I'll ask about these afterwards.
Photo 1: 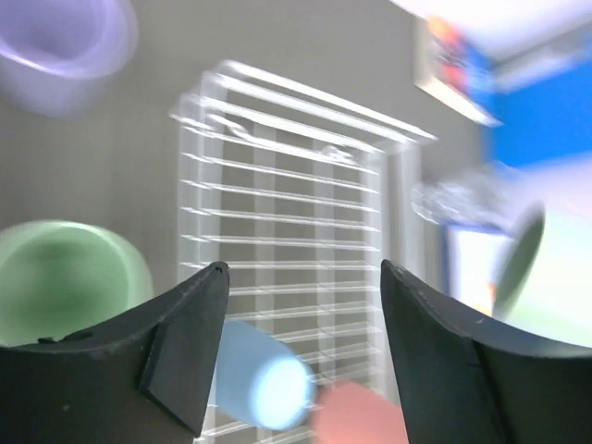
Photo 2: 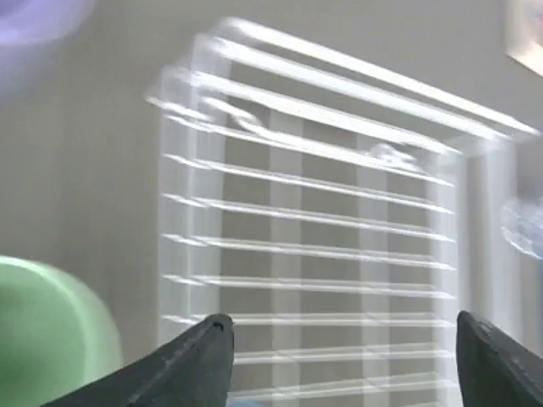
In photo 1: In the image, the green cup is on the left.
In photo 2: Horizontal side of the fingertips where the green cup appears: left
